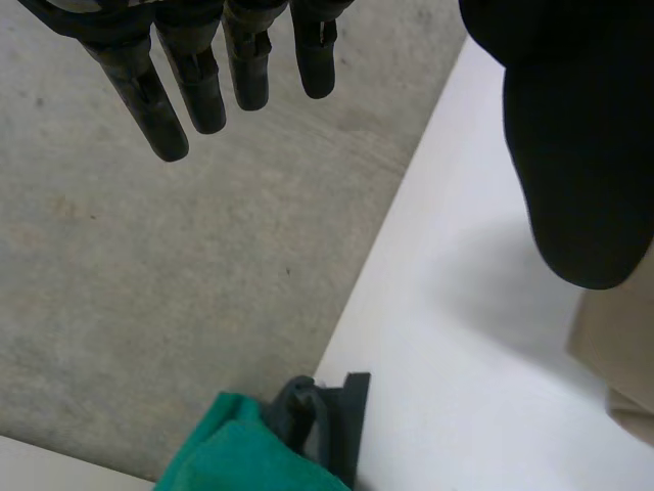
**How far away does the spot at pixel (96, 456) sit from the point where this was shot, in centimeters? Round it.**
57 cm.

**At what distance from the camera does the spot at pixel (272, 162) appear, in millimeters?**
570 mm.

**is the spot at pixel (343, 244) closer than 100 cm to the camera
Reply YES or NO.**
YES.

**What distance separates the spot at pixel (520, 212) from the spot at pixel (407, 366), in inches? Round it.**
6 in.

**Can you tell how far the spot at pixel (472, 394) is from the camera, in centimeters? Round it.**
24 cm.

